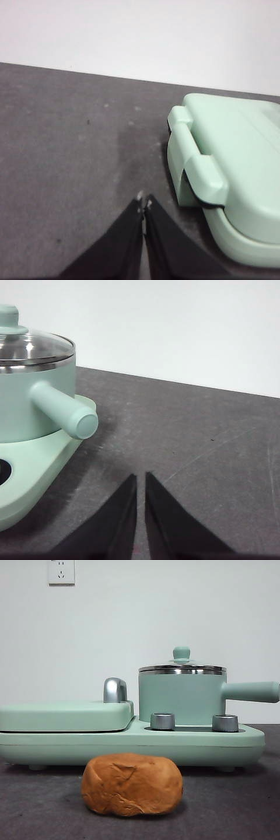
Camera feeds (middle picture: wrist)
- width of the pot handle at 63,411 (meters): 0.03
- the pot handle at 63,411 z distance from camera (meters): 0.24
